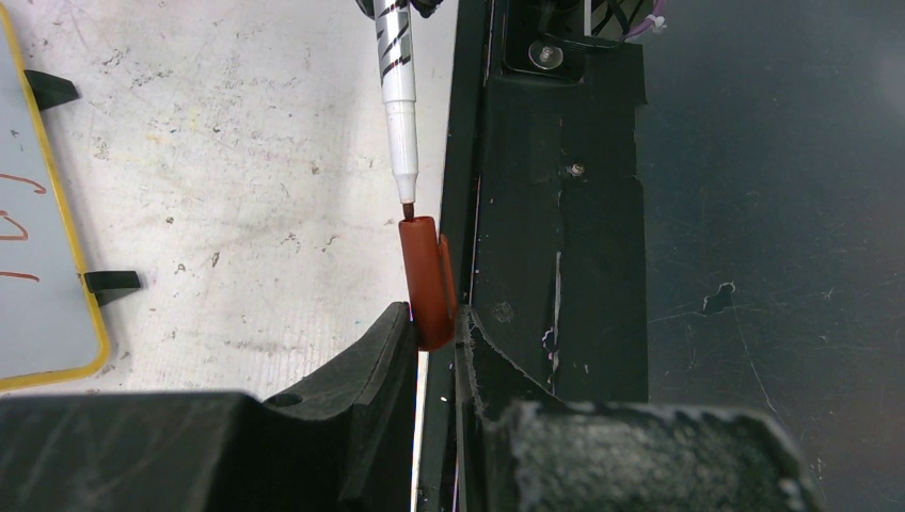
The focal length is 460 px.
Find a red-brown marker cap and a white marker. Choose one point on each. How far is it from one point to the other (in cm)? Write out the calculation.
Red-brown marker cap: at (425, 255), depth ~ 13.8 cm
White marker: at (400, 79), depth ~ 13.0 cm
Gap across the image ~ 5.0 cm
Depth gap = 13.8 - 13.0 = 0.8 cm
Total distance = sqrt(gap across the image**2 + depth gap**2) = sqrt(5.0**2 + 0.8**2) = 5.1 cm
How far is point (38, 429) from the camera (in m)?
0.03
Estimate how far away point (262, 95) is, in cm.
36.0
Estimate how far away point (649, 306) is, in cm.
34.9
